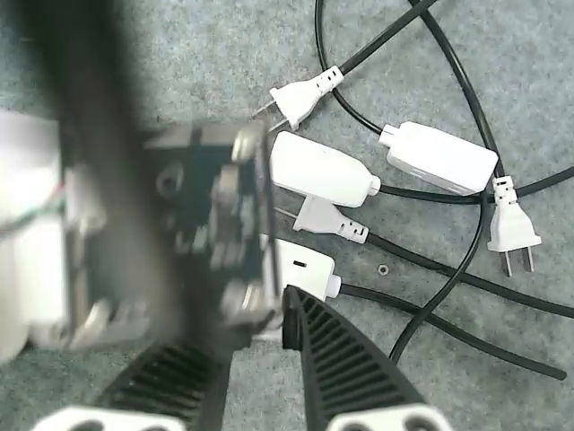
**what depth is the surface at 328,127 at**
9.1 inches

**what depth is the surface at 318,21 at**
9.2 inches

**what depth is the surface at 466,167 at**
7.9 inches

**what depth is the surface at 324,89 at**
8.6 inches

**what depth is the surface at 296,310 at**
4.4 inches

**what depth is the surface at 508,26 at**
9.5 inches

